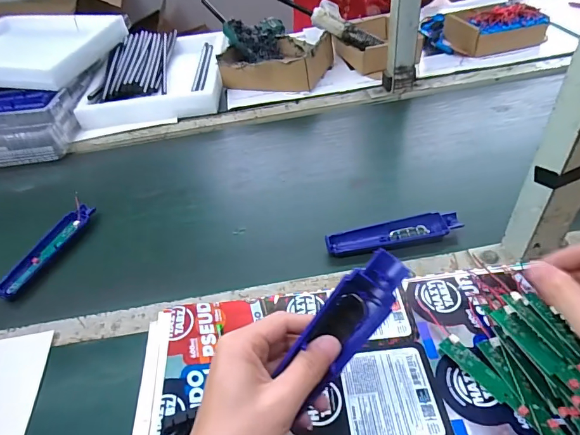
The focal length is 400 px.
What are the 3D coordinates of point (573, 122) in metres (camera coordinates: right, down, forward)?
(0.244, -0.082, 0.352)

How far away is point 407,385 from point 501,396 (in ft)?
0.255

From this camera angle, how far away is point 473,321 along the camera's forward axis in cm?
41.6

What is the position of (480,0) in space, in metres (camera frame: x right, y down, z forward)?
(0.533, -0.605, 1.134)

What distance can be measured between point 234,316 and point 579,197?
37.1cm

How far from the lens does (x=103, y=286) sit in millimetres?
588

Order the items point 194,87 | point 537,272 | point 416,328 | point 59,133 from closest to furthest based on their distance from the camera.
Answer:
point 537,272 < point 416,328 < point 59,133 < point 194,87

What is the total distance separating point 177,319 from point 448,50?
81.8 centimetres

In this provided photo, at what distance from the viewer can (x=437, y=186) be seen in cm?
69.8

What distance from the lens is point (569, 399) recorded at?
33.4 cm

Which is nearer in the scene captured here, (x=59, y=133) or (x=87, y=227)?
(x=87, y=227)

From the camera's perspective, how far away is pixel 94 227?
1.960 ft

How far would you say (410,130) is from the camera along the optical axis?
2.407ft

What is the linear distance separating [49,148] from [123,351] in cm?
50.1

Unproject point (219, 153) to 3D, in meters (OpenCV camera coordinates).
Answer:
(-0.131, -0.119, 0.740)

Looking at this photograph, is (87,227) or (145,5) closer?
(87,227)

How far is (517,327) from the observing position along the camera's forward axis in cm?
38.3

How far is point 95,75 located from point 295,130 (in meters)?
0.503

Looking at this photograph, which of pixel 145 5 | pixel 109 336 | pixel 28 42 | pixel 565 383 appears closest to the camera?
pixel 565 383

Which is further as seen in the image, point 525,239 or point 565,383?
point 525,239

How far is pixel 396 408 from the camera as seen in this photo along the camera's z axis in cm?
36.1

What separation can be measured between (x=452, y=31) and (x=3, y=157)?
3.186ft

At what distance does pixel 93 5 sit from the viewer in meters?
1.818
